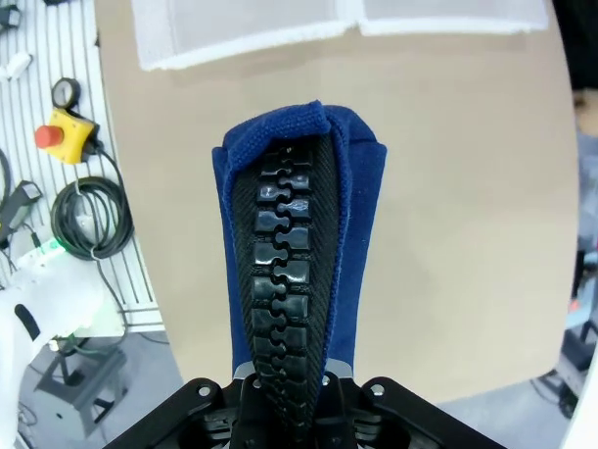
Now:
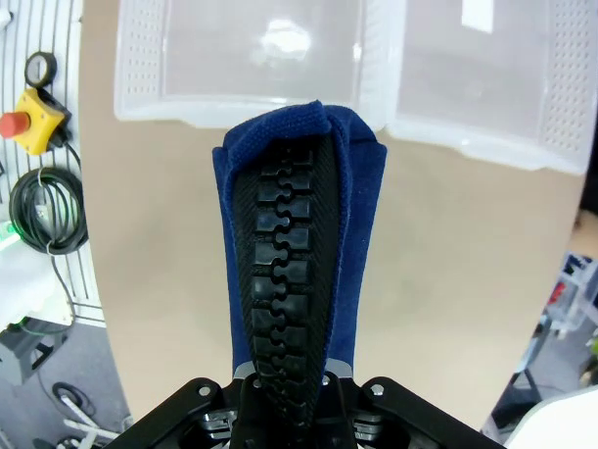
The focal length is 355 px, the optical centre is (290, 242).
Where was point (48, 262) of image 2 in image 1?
[94, 269]
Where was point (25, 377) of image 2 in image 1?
[88, 432]
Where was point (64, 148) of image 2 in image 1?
[97, 155]
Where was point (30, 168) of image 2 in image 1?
[67, 182]
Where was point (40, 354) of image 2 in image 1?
[101, 410]
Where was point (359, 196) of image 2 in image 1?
on the gripper
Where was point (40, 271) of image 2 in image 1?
[87, 279]
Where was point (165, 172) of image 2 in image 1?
[193, 127]
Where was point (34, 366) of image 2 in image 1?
[96, 421]
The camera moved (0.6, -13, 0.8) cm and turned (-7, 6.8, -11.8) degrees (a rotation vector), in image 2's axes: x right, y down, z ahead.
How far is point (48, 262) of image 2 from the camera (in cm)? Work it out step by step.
In image 1: (94, 269)
Lens distortion: too large to triangulate
Depth by eye ≈ 51.8 cm
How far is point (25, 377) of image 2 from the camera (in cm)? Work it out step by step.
In image 1: (88, 432)
Lens distortion: too large to triangulate
Depth by eye ≈ 119.9 cm
